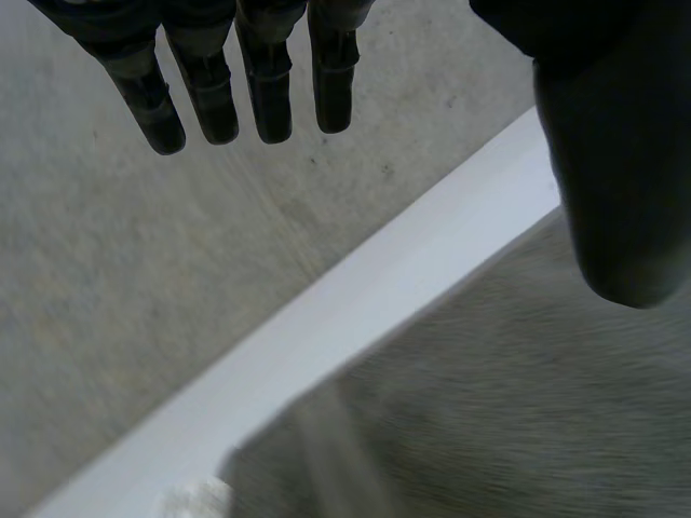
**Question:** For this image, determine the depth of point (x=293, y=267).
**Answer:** Roughly 62.7 centimeters

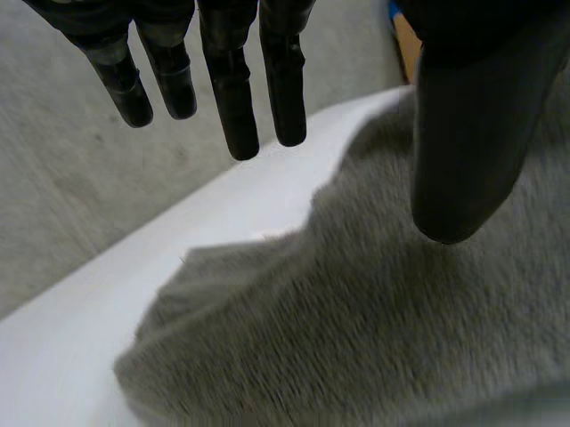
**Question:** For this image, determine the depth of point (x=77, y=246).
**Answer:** Roughly 50.5 centimeters

